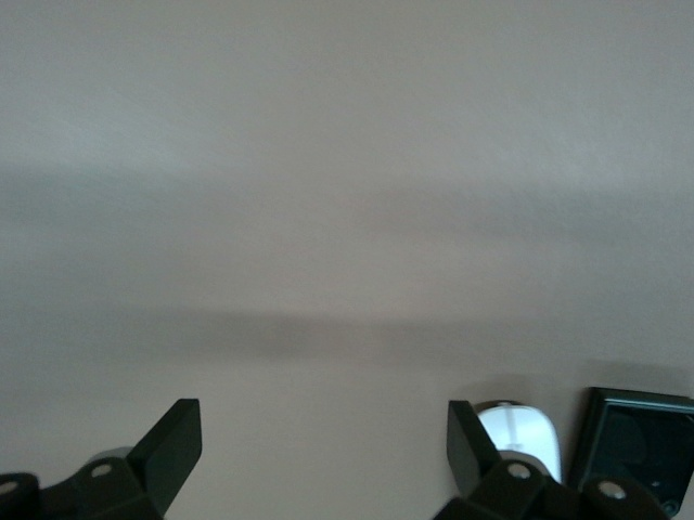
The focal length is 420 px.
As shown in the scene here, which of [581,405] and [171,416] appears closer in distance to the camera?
[171,416]

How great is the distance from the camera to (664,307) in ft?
0.885

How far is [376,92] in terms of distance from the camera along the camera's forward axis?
0.776 feet

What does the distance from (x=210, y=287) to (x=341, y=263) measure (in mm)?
81

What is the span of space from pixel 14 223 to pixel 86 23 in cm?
12.1

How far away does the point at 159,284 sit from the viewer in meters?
0.254

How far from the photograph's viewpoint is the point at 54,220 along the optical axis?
0.244 meters

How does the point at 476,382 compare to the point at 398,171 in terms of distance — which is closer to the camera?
the point at 398,171

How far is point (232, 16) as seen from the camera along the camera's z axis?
0.741 ft

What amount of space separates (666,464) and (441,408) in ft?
0.495

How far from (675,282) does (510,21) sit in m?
0.192

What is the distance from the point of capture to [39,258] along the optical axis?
24.8 cm

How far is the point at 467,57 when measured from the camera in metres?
0.235

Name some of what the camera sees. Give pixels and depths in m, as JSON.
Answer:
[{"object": "mouse", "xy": [523, 432], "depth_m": 0.262}]

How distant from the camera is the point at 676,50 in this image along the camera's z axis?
9.37 inches

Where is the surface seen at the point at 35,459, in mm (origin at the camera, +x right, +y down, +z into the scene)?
(-207, 128, 274)

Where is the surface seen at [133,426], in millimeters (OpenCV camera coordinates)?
(-141, 106, 272)
